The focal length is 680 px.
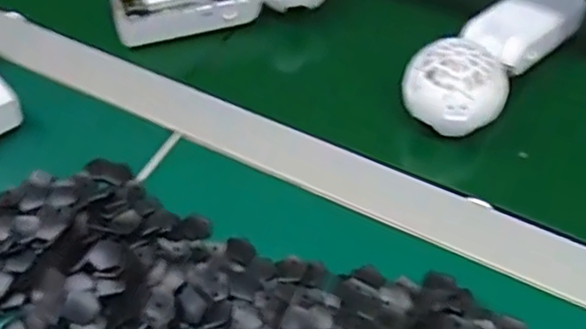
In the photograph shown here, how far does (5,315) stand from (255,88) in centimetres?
28.0

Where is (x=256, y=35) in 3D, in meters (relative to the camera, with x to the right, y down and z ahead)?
(-0.030, -0.105, 0.552)

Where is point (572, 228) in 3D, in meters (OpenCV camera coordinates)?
(0.190, 0.044, 0.477)

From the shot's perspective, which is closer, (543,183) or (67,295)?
(67,295)

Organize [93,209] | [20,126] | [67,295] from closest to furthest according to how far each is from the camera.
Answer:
[67,295] < [93,209] < [20,126]

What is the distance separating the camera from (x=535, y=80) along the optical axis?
49.9cm

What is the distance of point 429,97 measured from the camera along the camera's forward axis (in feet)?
1.467

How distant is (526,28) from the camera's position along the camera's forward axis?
473 mm

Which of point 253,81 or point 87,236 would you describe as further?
point 253,81

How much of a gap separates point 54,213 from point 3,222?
0.115 ft

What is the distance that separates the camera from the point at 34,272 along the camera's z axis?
1.255 ft

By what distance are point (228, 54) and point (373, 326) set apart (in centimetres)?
26.5

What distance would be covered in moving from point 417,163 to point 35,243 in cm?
26.4

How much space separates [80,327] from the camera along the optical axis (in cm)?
36.6

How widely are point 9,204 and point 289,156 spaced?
251 mm

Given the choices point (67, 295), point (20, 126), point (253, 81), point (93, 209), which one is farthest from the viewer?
point (253, 81)

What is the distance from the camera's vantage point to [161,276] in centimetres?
38.8

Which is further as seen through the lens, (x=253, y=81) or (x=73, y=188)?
(x=253, y=81)

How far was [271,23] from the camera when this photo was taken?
1.821ft

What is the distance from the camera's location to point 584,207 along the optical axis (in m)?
0.477

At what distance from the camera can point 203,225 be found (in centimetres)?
41.5

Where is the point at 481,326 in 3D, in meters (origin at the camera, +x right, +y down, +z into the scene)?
(0.098, 0.085, 0.363)

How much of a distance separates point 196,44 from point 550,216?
0.289 m
